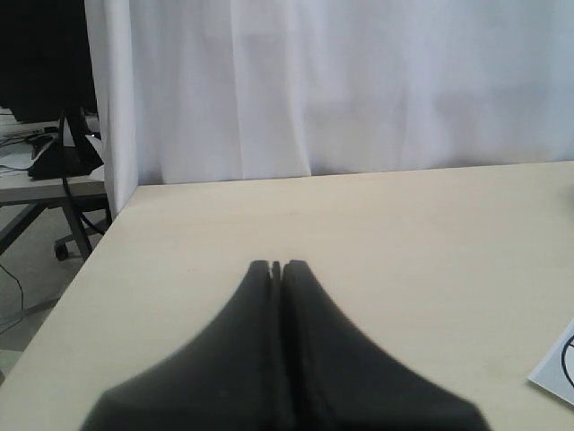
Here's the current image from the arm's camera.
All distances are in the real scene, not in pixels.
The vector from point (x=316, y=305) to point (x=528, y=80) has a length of 65.8 cm.
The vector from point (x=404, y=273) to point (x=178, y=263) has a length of 25.3 cm.
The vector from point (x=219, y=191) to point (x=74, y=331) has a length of 30.0 cm.
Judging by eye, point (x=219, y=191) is 67.6 cm from the camera.
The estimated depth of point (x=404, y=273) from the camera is 45.7 cm.
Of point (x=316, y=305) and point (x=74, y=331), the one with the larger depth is point (x=74, y=331).
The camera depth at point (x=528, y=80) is 62.8 cm.
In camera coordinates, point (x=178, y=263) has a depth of 51.5 cm.
